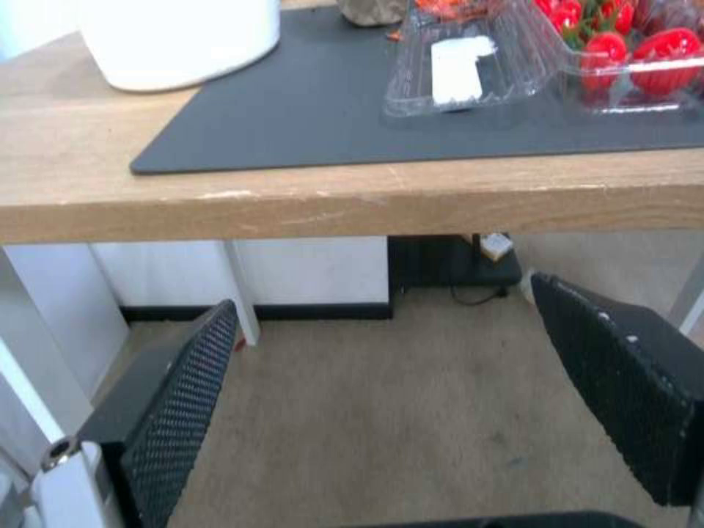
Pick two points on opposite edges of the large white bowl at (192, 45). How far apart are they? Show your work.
Physical size ≈ 17.2 cm
Edge pixels: (87, 45), (274, 45)
Apparent size = 274 − 87 = 187 px
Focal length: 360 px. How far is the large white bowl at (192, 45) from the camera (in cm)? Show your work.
Distance = focal length × physical size ÷ apparent size = 360 × 17.2 ÷ 187 = 33.1 cm
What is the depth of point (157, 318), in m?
1.21
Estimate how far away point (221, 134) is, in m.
0.26
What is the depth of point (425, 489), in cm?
80.8
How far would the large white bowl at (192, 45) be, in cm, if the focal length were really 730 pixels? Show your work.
Distance = focal length × physical size ÷ apparent size = 730 × 17.2 ÷ 187 = 67.1 cm
